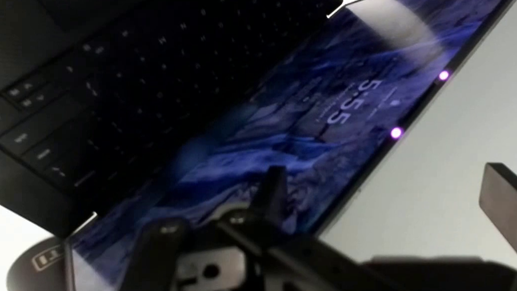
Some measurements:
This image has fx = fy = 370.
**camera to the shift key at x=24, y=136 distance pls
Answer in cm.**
~22.6 centimetres

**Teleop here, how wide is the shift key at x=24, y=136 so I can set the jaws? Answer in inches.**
~0.6 inches

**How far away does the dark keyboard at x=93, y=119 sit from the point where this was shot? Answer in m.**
~0.254 metres

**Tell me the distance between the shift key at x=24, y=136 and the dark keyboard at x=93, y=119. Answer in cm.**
~4.0 centimetres

